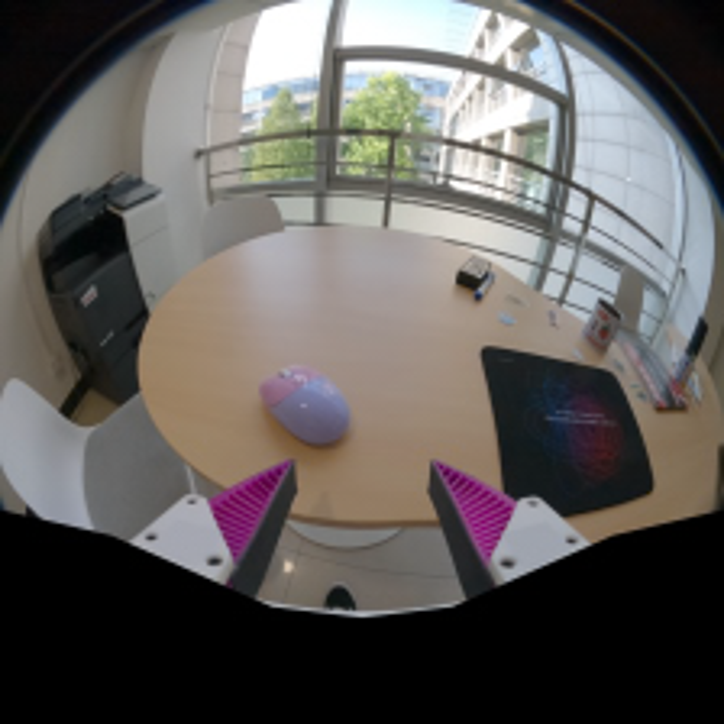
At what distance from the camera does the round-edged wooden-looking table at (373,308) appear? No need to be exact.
44 cm
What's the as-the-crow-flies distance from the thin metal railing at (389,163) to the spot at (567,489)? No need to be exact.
164 cm
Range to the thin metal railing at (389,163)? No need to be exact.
129 cm
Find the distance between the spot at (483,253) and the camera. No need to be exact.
159 cm
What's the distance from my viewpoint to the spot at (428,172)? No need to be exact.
134 cm
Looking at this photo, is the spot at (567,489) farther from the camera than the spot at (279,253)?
no
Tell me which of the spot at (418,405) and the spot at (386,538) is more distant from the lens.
the spot at (386,538)
